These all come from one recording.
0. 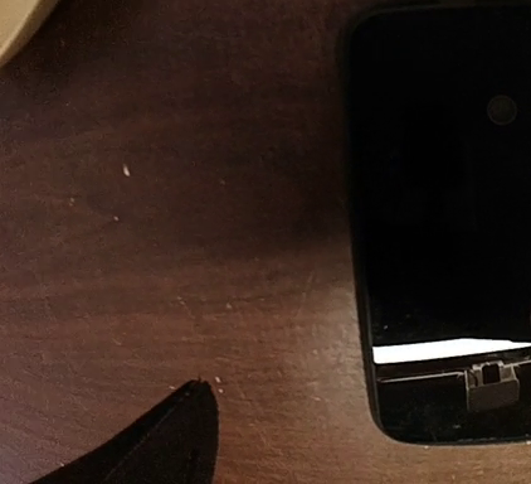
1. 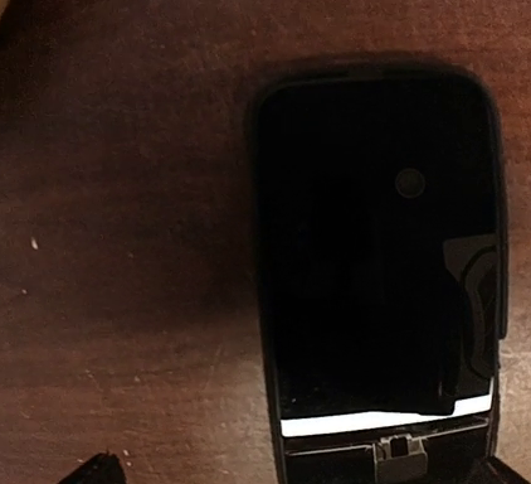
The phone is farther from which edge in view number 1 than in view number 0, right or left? Right.
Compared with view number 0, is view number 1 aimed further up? Yes.
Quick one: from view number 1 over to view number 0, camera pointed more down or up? Down.
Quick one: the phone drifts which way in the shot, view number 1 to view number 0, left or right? Right.
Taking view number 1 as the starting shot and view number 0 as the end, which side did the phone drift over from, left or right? Left.
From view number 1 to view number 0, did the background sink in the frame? No.
